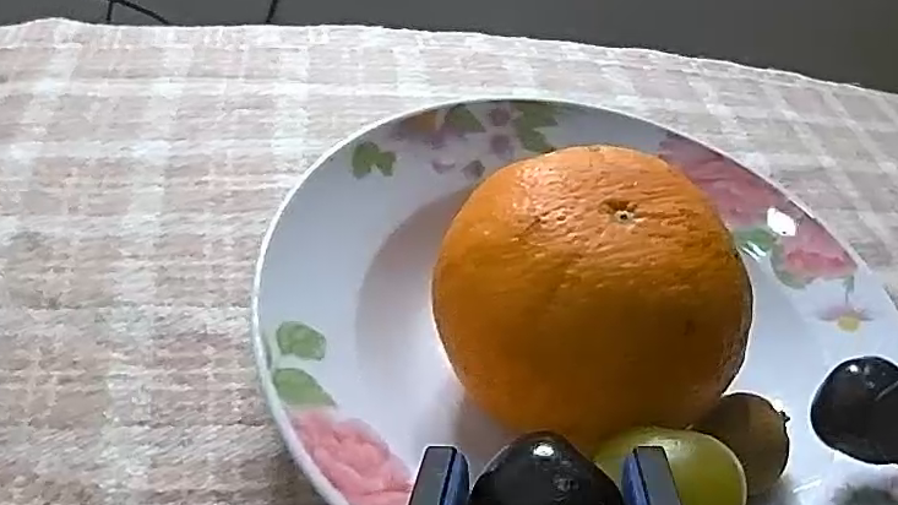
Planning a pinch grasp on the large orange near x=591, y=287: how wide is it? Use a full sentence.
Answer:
The large orange near x=591, y=287 is approximately 67mm in width.
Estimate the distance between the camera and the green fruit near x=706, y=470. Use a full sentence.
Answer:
In camera coordinates, the green fruit near x=706, y=470 has a depth of 137mm.
